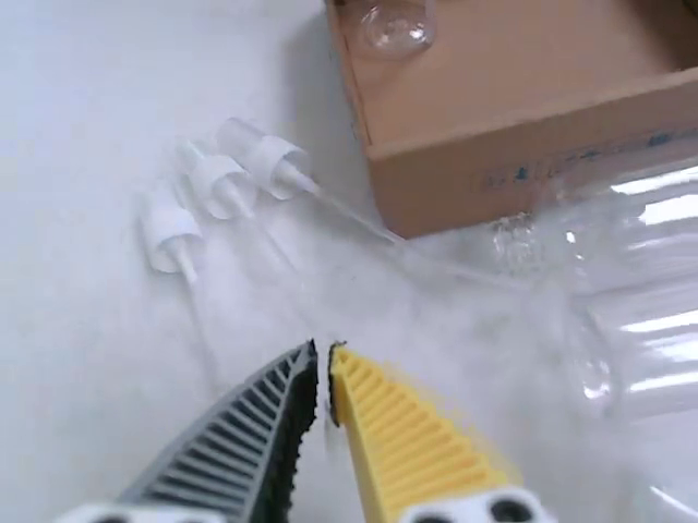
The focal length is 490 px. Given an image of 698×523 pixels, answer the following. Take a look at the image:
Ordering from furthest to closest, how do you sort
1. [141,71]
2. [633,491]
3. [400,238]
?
[141,71], [400,238], [633,491]

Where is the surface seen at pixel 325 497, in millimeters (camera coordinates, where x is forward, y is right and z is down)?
(162, -8, 77)

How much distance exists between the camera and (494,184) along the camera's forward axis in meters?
0.173

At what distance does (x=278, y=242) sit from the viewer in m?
0.205

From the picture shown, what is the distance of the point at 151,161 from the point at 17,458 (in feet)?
0.454

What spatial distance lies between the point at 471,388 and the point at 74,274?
17.7 centimetres

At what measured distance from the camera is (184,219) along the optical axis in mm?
218

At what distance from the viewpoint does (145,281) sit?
0.210 metres

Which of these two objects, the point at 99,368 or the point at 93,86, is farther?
the point at 93,86

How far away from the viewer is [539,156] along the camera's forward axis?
16.5 cm

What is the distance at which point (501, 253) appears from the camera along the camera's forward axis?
183 mm

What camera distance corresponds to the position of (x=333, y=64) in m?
0.249

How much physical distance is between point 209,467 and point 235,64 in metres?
0.229

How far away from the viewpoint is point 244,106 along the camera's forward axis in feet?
0.806

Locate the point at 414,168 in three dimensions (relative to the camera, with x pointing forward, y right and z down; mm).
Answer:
(158, 21, -31)

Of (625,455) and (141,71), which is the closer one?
(625,455)

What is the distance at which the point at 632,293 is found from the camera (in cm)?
16.4

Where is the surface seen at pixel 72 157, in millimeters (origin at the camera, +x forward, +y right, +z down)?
(254, -143, -55)

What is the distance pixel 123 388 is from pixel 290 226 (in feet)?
0.298

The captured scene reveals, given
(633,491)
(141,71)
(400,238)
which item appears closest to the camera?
(633,491)

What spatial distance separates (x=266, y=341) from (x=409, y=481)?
0.108 meters

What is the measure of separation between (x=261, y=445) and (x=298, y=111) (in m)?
0.178
